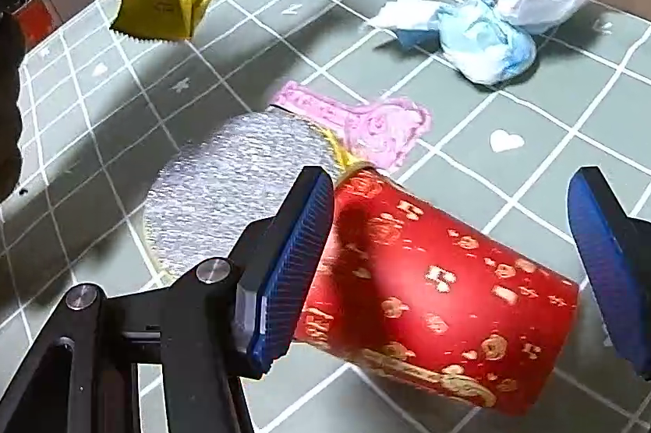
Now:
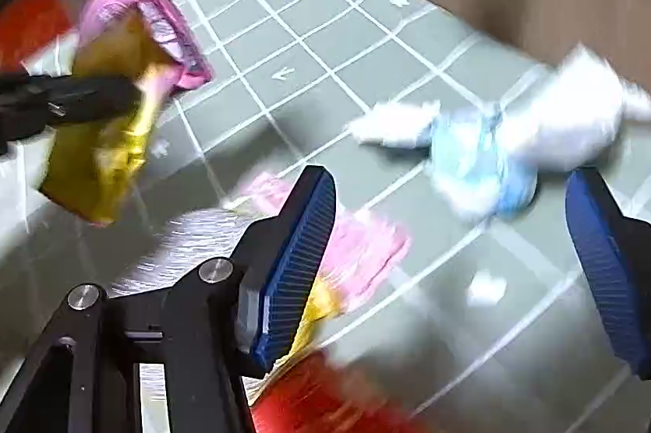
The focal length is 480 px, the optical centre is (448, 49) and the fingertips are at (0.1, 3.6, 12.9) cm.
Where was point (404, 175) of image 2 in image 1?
[418, 65]
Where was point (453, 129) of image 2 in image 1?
[457, 11]
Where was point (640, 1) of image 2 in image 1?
out of view
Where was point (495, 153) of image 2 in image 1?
[497, 22]
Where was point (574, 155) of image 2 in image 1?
[564, 15]
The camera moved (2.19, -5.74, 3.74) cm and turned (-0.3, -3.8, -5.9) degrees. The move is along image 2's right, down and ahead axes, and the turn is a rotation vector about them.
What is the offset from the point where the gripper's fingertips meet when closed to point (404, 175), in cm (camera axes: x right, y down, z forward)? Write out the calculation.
Match in image 1: (418, 65)
Lens distortion: small
Corrected for the turn = (418, 65) rotated by (0.3, 3.8, 5.9) degrees = (448, 61)
Shift in y = 61 - 175 = -114 px
Pixels from centre = 61 - 49 = 12 px
Depth = (focal length × move down - pixels from centre × move ahead) / shift = (480 × (-5.74) - 12 × 3.74) / (-114) = (-2755.2 - 44.88) / (-114) = -2800.08 / (-114) = 24.6 cm
Right of the camera ≈ -2.3 cm
Down from the camera ≈ 6.7 cm
From the fingertips = (right, down, depth) - fingertips = (-2.3, 6.7, 24.6) - (0.1, 3.6, 12.9) = (-2.4, 3.1, 11.7) cm
If I closed now, would that point be between the fingertips? no
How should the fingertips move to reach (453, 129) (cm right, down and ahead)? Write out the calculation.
Match in image 1: (457, 11)
Lens distortion: small
Corrected for the turn = (457, 11) rotated by (0.3, 3.8, 5.9) degrees = (493, 11)
Shift in y = 11 - 129 = -118 px
Pixels from centre = 11 - 49 = -38 px
Depth = (focal length × move down - pixels from centre × move ahead) / shift = (480 × (-5.74) - (-38) × 3.74) / (-118) = (-2755.2 - (-142.12)) / (-118) = -2613.08 / (-118) = 22.1 cm
Right of the camera = (x - centre x) × depth / focal length = (453 - 448) × 22.1 / 480 = 0.2 cm
Down from the camera = (y - centre y) × depth / focal length = (129 - 49) × 22.1 / 480 = 3.7 cm
From the fingertips = (right, down, depth) - fingertips = (0.2, 3.7, 22.1) - (0.1, 3.6, 12.9) = (0.1, 0.1, 9.2) cm
If I closed now, would that point be between the fingertips? no
